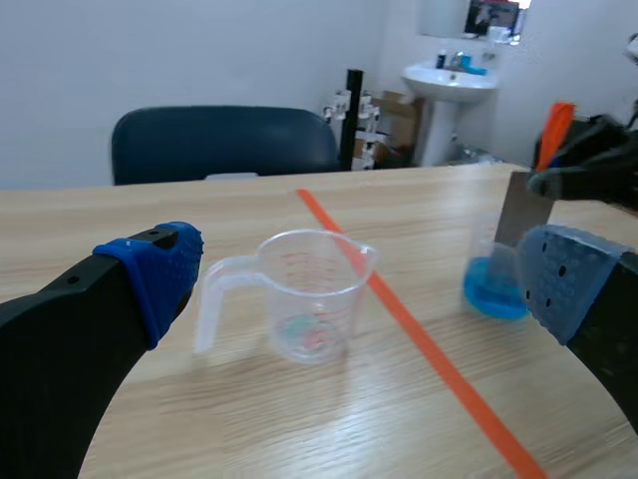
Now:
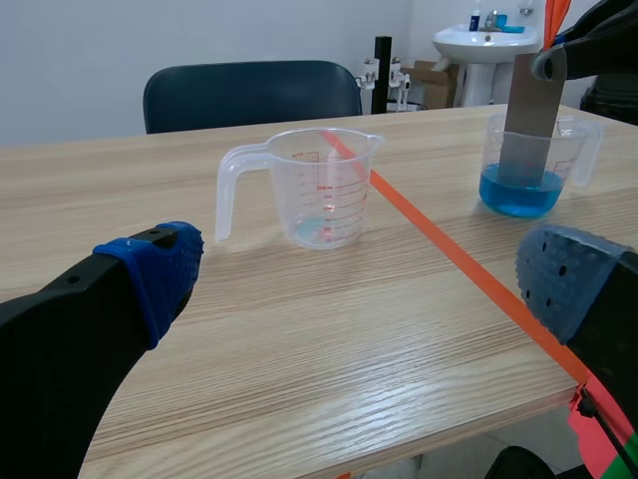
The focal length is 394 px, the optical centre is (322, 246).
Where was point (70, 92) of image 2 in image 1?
[23, 103]
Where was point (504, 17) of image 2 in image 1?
[469, 58]
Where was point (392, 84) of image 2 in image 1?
[362, 115]
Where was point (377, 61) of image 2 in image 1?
[348, 93]
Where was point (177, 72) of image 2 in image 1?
[150, 116]
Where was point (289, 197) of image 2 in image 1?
[280, 317]
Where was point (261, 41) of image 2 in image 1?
[233, 64]
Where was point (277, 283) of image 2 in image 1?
[265, 411]
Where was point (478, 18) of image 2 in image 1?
[444, 57]
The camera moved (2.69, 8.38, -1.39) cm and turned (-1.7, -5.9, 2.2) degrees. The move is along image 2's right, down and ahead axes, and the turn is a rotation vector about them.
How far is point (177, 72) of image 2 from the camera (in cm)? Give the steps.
Same point in image 1: (150, 116)
Lens distortion: small
Without the rotation = (150, 116) rotated by (1.7, 5.9, -2.2) degrees = (190, 114)
Shift in y = 114 − 72 = 42 px
Pixels from centre = 114 − 246 = -132 px
Depth = (focal length × move down − pixels from centre × move ahead) / shift = (394 × 8.38 − (-132) × (-1.39)) / 42 = (3301.72 − 183.48) / 42 = 3118.24 / 42 = 74.2 cm
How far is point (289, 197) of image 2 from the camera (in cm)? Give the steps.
Same point in image 1: (280, 317)
Lens distortion: small
Without the rotation = (280, 317) rotated by (1.7, 5.9, -2.2) degrees = (323, 305)
Shift in y = 305 − 197 = 108 px
Pixels from centre = 305 − 246 = 59 px
Depth = (focal length × move down − pixels from centre × move ahead) / shift = (394 × 8.38 − 59 × (-1.39)) / 108 = (3301.72 − (-82.01)) / 108 = 3383.73 / 108 = 31.3 cm
